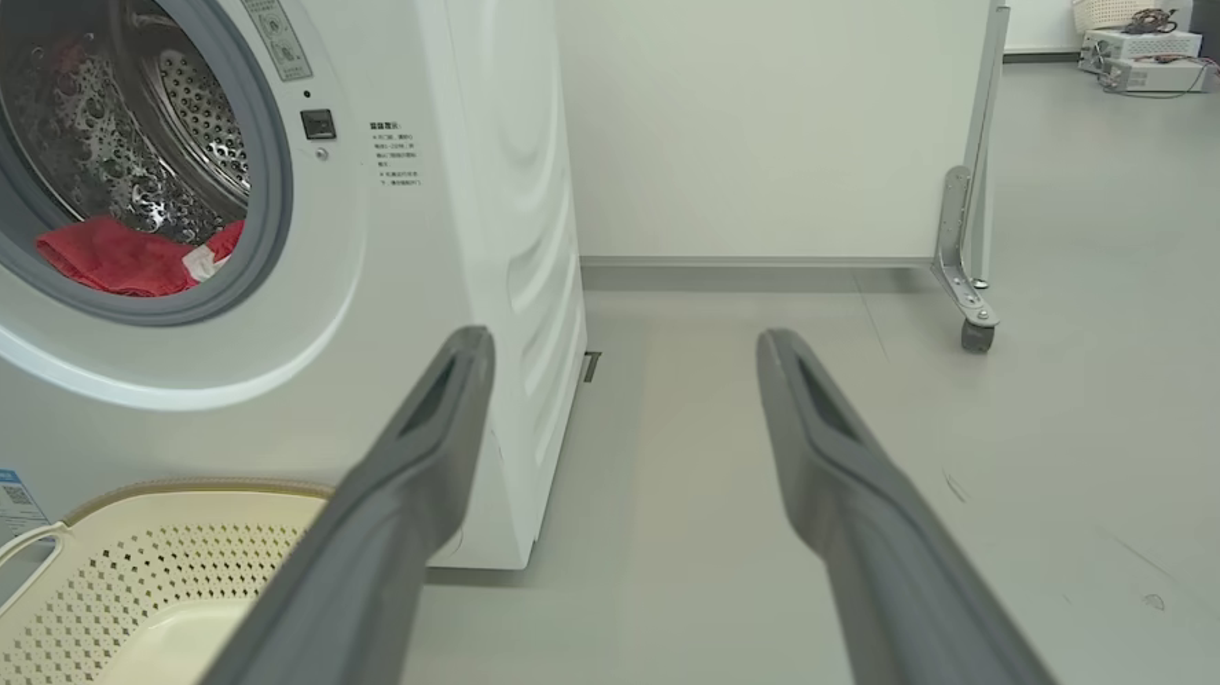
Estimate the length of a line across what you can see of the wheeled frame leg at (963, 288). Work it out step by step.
Physical size ≈ 26.4 cm
Endpoints: (944, 178), (975, 352)
Size in the image = √((975 - 944)² + (352 - 178)²) = 177 px
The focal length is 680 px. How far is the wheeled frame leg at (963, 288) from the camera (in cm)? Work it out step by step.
Distance = focal length · physical size / size in the image = 680 · 26.4 / 177 = 101.4 cm
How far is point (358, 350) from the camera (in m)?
0.538
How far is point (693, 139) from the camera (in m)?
1.011
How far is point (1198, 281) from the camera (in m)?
1.107
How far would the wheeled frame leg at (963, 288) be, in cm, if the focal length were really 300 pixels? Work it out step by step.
Distance = focal length · physical size / size in the image = 300 · 26.4 / 177 = 44.7 cm
